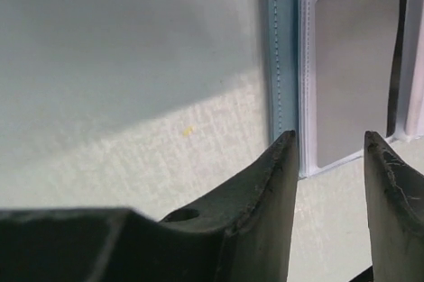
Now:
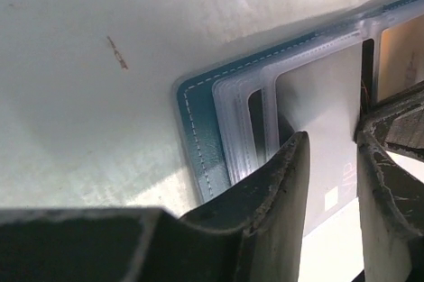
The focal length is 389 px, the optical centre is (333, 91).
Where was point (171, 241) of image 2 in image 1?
on the gripper
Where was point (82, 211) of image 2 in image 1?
on the gripper
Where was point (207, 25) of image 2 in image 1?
out of view
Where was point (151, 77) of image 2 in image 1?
out of view
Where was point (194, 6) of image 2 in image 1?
out of view
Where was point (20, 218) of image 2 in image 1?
on the gripper
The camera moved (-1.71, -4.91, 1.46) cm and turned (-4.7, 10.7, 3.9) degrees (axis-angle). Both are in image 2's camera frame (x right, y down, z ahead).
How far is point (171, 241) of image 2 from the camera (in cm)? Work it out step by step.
Match in image 1: it moves with the camera, so can't triangulate
Depth by eye ≈ 3.5 cm
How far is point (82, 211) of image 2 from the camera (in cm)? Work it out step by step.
Match in image 1: it moves with the camera, so can't triangulate
Depth by eye ≈ 3.4 cm
